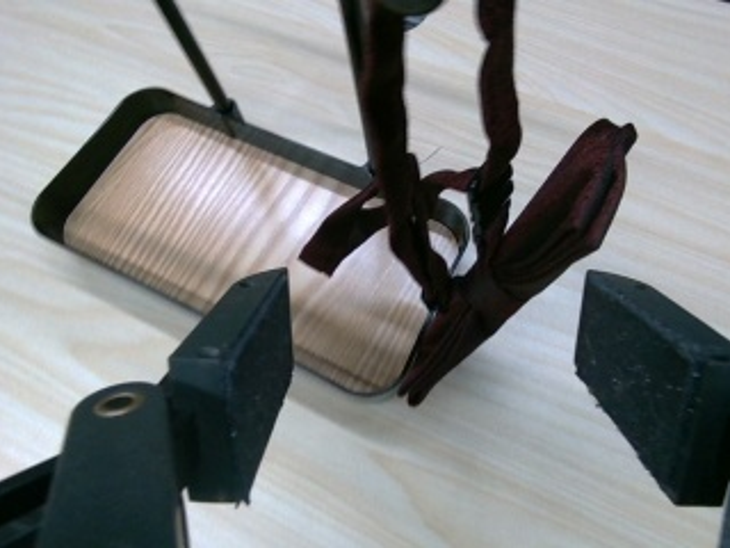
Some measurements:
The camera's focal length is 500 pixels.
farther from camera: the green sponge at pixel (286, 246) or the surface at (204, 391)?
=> not found
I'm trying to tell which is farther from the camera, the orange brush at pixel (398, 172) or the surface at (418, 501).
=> not in the image
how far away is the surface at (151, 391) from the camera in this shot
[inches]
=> 2.8 in
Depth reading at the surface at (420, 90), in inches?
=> 11.7 in
